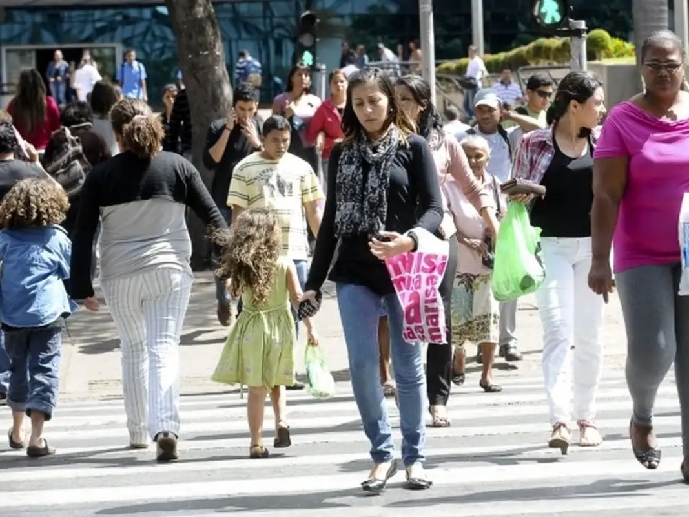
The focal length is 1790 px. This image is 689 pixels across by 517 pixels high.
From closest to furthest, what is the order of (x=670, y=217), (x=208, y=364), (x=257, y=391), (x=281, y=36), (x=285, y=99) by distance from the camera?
(x=670, y=217) < (x=257, y=391) < (x=208, y=364) < (x=285, y=99) < (x=281, y=36)

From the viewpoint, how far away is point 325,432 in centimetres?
974

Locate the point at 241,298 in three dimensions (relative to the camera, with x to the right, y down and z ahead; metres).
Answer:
(-0.57, 0.23, 10.02)

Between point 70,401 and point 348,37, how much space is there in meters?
43.6

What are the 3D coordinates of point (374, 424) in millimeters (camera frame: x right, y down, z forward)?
(127, 694, 7499)

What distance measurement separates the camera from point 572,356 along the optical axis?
12291 millimetres

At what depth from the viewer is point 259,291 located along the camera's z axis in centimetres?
906

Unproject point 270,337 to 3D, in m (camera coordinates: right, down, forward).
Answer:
(-0.38, 0.40, 9.13)

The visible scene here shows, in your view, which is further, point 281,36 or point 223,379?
point 281,36

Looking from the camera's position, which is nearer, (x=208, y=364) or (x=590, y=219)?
(x=590, y=219)

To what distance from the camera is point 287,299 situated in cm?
928

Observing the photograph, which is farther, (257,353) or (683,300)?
(257,353)

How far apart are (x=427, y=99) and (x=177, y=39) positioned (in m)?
9.43

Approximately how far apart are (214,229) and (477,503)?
2474 millimetres

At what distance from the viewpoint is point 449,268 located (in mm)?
8957

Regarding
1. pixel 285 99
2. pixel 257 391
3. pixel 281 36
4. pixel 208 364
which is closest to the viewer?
pixel 257 391

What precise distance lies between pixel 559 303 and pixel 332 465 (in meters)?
1.35

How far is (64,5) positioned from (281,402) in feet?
154

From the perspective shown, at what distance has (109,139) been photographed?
16.6 meters

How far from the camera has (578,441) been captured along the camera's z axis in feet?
29.0

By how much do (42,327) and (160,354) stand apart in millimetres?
847

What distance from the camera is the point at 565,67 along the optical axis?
30.8m

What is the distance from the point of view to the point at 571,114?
8600 millimetres
